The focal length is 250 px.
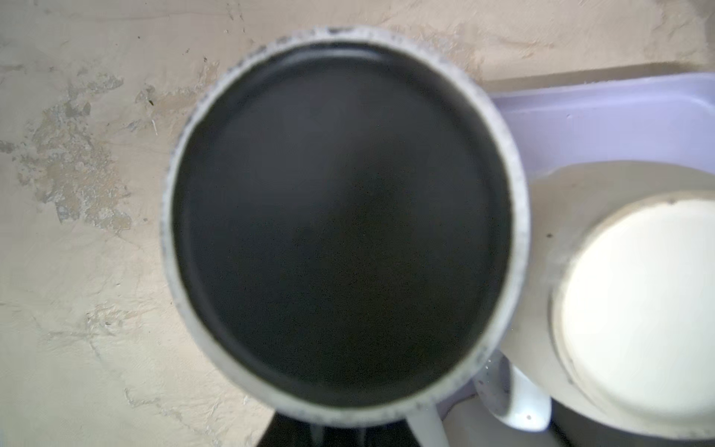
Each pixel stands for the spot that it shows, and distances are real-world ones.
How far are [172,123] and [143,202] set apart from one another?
0.212 ft

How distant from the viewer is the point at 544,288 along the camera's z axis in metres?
0.076

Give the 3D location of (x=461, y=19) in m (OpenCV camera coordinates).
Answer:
(0.077, -0.119, 0.163)

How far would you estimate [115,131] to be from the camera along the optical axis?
0.665 ft

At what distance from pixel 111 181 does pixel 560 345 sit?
29.4 cm

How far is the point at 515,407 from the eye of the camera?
0.113m

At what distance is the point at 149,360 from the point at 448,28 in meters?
0.328

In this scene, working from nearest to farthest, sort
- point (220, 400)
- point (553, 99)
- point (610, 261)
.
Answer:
point (610, 261) < point (553, 99) < point (220, 400)

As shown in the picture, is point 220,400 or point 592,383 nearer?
point 592,383

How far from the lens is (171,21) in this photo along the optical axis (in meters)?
0.191

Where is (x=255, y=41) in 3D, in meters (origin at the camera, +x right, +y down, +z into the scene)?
(-0.064, -0.119, 0.183)

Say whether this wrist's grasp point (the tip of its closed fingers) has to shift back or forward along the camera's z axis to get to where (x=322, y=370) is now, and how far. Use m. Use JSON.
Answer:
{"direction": "back", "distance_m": 0.039}

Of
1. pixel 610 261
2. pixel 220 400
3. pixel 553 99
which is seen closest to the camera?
pixel 610 261

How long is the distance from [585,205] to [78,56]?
1.112ft

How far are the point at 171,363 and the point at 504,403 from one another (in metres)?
0.237

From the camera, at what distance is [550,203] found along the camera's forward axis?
0.083 meters

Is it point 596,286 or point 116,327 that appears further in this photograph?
point 116,327

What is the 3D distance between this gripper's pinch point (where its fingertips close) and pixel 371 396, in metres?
0.045

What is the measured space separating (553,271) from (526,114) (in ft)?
0.404

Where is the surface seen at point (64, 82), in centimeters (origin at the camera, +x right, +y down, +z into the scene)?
(-23.1, -10.4, 20.7)

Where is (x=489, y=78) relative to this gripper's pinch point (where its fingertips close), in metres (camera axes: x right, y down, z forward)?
(0.096, -0.134, 0.068)

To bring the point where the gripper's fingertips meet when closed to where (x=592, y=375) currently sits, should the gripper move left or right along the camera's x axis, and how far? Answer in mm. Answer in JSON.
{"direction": "right", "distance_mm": 76}

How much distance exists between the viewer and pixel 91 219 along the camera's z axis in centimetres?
21.0

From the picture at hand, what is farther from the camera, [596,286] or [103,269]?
[103,269]

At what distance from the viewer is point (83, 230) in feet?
0.695

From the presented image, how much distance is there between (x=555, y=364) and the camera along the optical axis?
7.8cm

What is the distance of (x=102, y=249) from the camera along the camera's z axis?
210mm
